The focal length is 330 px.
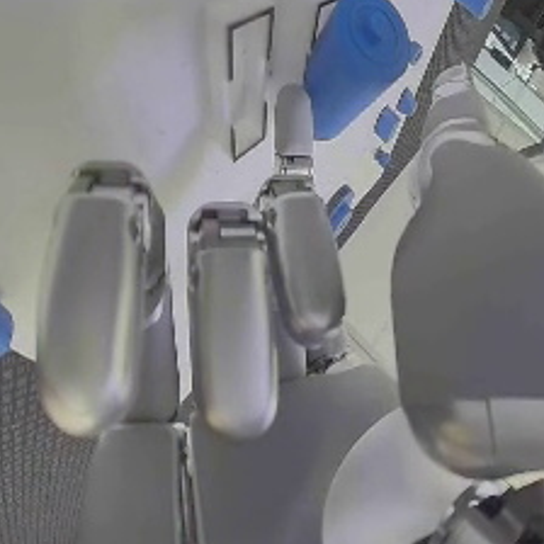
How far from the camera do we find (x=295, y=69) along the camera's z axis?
123 millimetres

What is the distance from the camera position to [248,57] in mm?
104

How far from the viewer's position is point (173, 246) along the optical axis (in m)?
0.172

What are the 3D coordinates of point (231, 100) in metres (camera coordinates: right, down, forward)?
(-0.016, -0.049, 0.115)

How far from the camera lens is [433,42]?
26.1cm

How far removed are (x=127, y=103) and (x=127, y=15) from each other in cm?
2.5

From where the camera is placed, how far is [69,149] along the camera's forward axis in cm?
9.3

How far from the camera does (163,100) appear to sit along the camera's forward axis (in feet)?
0.355

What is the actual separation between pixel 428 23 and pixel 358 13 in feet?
0.592

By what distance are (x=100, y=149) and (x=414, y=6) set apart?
0.205 m

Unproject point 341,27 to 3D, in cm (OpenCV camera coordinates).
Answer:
(2.2, -6.9, 10.1)

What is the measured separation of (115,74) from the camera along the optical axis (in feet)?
0.289

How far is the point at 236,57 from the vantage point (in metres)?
0.101

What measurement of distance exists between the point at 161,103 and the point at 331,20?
0.219 feet

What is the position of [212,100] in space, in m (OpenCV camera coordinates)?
(-0.025, -0.052, 0.123)

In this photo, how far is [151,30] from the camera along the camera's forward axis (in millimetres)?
86
